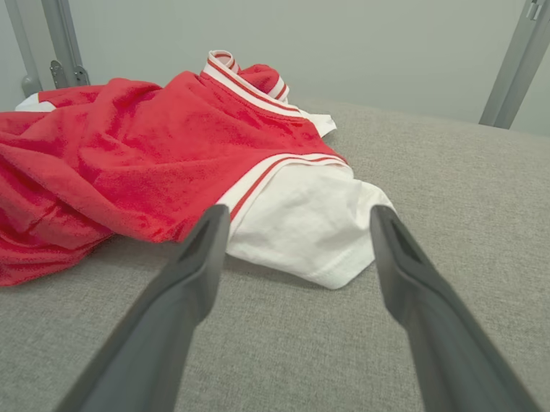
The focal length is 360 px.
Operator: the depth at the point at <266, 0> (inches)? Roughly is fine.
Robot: 27 inches
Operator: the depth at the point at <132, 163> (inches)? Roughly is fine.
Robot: 9 inches
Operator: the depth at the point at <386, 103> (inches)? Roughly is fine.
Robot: 29 inches
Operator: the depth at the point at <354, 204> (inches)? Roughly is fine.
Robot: 9 inches
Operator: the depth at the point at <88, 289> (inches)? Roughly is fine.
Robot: 8 inches
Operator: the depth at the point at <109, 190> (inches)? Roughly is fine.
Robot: 8 inches
